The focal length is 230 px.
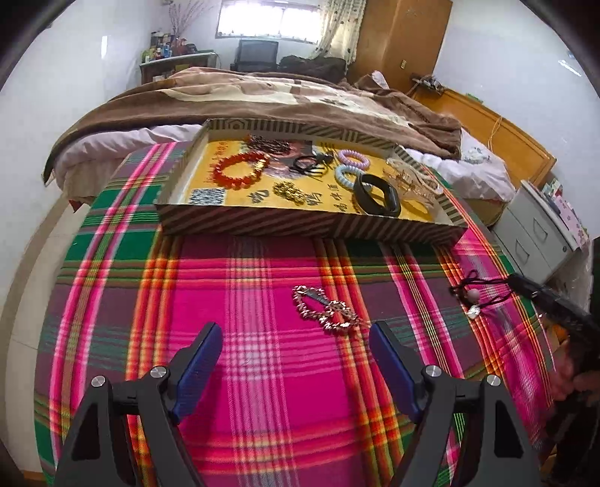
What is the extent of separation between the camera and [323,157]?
29.0 cm

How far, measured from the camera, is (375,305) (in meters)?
0.170

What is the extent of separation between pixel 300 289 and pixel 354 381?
75 mm

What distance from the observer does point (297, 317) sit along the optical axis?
154 mm

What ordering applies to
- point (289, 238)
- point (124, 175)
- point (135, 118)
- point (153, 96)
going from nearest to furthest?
point (289, 238) → point (124, 175) → point (135, 118) → point (153, 96)

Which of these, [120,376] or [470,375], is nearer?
[120,376]

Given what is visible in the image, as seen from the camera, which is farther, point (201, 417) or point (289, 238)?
point (289, 238)

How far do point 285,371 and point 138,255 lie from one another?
0.148m

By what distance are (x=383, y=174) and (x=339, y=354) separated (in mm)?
255

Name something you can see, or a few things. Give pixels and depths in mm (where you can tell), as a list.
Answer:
- brown blanket (262, 93): 743 mm
- gold rhinestone bracelet (324, 307)
- black bangle (377, 194)
- striped box (300, 222): 184 mm
- grey drawer cabinet (536, 239)

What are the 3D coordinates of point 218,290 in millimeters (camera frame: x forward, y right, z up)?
(156, -56, -20)

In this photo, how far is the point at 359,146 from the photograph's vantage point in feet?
1.157

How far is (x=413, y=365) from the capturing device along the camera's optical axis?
0.076 metres

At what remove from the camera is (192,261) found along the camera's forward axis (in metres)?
0.167

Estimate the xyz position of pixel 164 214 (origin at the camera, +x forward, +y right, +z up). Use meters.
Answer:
(0.159, -0.106, 0.038)

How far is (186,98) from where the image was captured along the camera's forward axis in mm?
555

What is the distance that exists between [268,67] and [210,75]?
4.942 ft

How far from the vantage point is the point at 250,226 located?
0.600 feet
